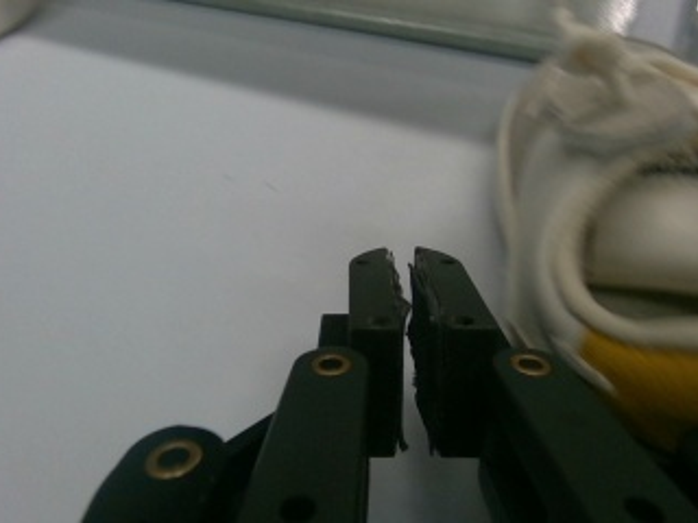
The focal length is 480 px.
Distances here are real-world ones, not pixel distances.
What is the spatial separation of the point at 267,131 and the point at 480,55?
0.10m

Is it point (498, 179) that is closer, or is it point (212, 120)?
point (498, 179)

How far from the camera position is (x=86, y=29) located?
0.27 meters

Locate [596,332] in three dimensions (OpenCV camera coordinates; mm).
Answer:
(42, 12, 79)

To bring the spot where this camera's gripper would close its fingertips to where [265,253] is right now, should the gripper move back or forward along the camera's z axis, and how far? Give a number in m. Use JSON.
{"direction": "forward", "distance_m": 0.046}

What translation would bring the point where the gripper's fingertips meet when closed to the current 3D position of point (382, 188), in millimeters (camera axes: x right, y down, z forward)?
(0, -33, 58)

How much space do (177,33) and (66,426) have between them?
21.1 cm

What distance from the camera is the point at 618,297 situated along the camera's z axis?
8.9 cm

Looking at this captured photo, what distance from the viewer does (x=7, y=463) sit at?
12.5cm

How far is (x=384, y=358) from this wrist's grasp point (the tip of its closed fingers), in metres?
0.04

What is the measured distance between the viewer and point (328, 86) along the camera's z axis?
0.698 feet

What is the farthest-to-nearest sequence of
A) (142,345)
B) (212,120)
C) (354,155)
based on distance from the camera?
1. (212,120)
2. (354,155)
3. (142,345)

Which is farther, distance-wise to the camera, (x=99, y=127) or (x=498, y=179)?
(x=99, y=127)

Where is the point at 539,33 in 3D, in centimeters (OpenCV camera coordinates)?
(9.1, -10.8, 22.1)

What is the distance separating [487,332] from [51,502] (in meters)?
0.12

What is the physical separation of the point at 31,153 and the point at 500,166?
192mm

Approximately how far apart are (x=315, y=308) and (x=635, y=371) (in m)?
0.09

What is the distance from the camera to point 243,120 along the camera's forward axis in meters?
0.20

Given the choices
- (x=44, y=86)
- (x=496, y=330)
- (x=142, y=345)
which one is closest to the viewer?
(x=496, y=330)

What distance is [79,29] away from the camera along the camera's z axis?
0.887ft

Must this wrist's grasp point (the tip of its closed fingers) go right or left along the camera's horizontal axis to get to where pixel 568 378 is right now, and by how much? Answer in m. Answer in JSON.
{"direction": "right", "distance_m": 0.019}

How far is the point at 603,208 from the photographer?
0.09 metres

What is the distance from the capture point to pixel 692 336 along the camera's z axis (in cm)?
7.2

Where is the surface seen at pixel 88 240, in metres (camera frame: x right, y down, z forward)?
(-0.092, -0.007, 0.170)

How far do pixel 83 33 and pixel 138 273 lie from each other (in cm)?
18.8

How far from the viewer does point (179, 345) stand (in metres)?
0.14

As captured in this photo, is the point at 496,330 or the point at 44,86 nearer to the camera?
the point at 496,330
